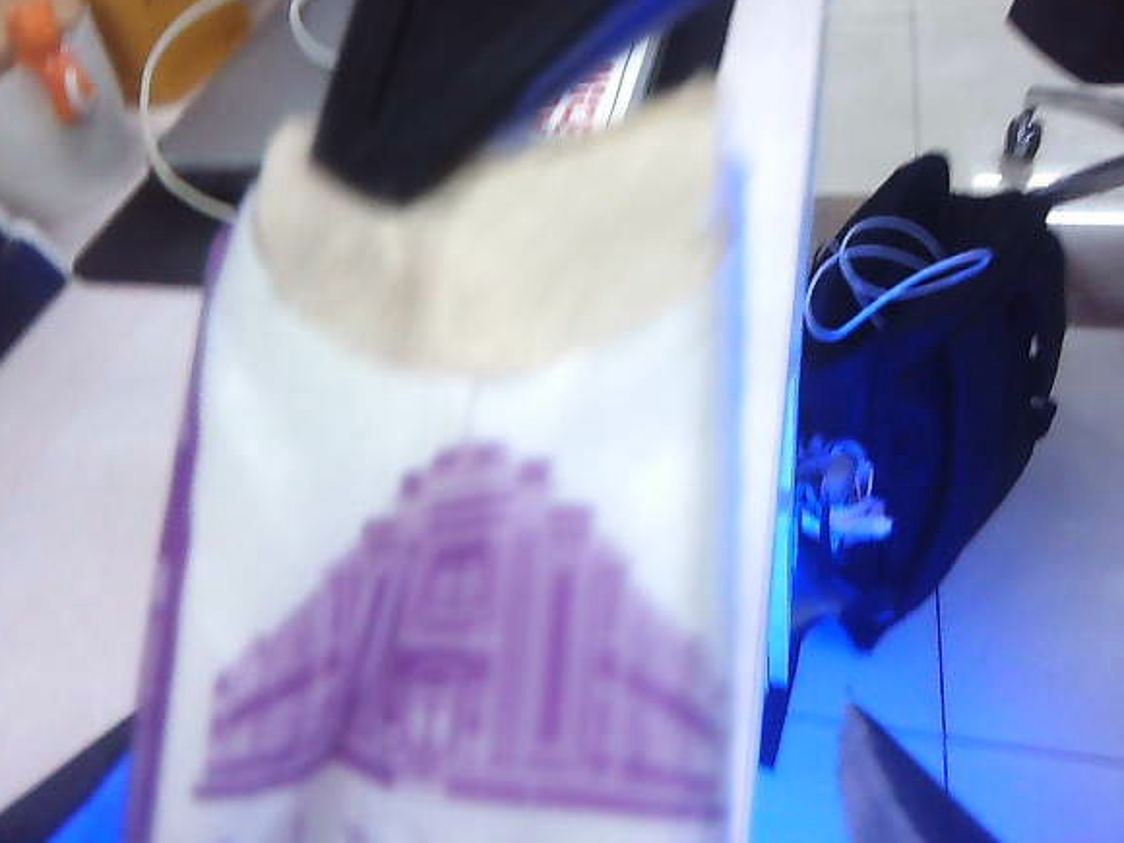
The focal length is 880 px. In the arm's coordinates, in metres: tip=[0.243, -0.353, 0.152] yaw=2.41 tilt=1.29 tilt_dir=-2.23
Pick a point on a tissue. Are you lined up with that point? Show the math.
Tissue: at (493, 250)
Spot straight below the gripper: (498, 732)
Offset right in the picture ≈ 0.012 m
Offset up in the picture ≈ 0.021 m
Picture right, in the arm's axes = (cos(yaw), sin(yaw)) = (cos(2.41), sin(2.41)) = (-0.744, 0.668)
Picture up, in the arm's axes = (-sin(yaw), cos(yaw)) = (-0.668, -0.744)
Move = offset right × picture right + offset up × picture up = 0.012 × (-0.744, 0.668) + 0.021 × (-0.668, -0.744) = (-0.023, -0.008) m
New position = tip + move = (0.243, -0.353) + (-0.023, -0.008) = (0.220, -0.361) m
Length of the move = √((-0.023)² + (-0.008)²) = 0.024 m
Lined up (within 0.02 m)? 0.024 ≥ 0.02, so no
